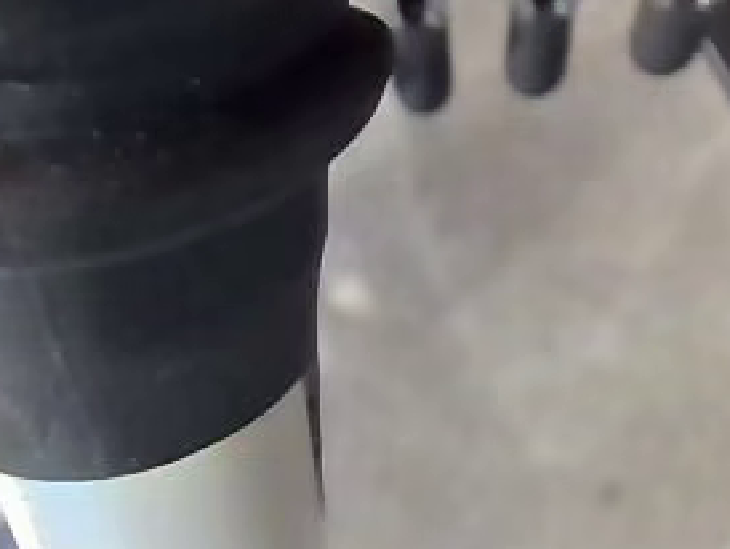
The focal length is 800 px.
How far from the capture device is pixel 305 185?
0.06m

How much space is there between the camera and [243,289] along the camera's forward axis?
6.4 cm

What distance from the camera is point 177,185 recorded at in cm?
5.5

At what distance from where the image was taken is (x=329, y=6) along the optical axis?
5.9 cm

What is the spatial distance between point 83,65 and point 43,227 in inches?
0.43

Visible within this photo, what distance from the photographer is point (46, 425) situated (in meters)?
0.07

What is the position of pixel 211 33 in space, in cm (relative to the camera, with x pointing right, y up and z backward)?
(-1.0, 1.6, -5.2)

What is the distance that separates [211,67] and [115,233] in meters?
0.01

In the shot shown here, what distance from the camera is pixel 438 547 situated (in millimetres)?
203

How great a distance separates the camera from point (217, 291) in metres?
0.06

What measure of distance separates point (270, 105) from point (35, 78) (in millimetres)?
15

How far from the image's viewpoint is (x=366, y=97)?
0.209ft

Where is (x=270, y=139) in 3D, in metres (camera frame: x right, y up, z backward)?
(-0.007, 0.010, -0.057)

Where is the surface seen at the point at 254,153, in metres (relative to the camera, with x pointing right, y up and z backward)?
(-0.008, 0.009, -0.057)

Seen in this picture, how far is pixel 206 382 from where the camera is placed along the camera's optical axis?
0.221 ft
